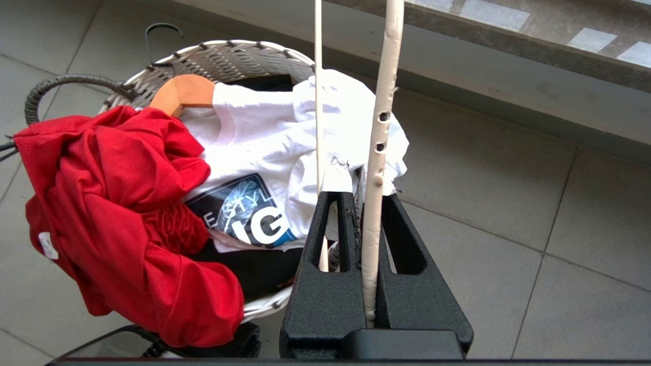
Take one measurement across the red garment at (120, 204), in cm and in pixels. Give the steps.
Real span ≈ 24.5 cm
Opposite edges: (97, 116), (153, 331)
Apparent span = sqrt((153 - 97)^2 + (331 - 116)^2) = 222 px
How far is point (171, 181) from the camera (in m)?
0.326
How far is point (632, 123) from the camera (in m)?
0.541
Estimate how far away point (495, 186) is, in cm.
67.1
